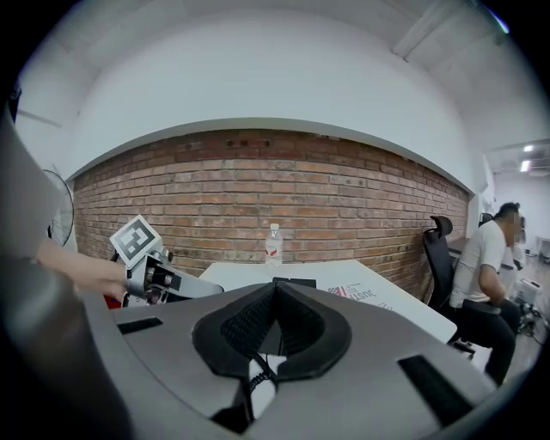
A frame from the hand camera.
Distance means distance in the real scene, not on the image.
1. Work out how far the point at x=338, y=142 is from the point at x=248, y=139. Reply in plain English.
About 49.8 centimetres, straight-line.
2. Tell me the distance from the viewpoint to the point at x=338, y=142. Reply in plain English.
Estimated at 63.8 centimetres.
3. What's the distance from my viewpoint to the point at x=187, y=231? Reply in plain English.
I'd estimate 63.1 centimetres.
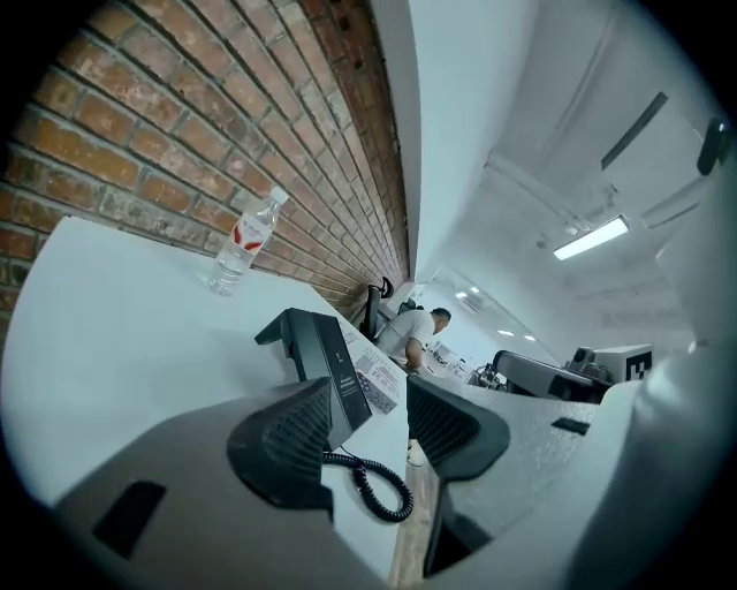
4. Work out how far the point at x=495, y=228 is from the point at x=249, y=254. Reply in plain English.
About 366.2 centimetres, straight-line.
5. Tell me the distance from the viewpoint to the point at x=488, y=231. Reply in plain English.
Estimated at 276.7 centimetres.
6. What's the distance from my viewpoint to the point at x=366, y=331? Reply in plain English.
I'd estimate 130.0 centimetres.
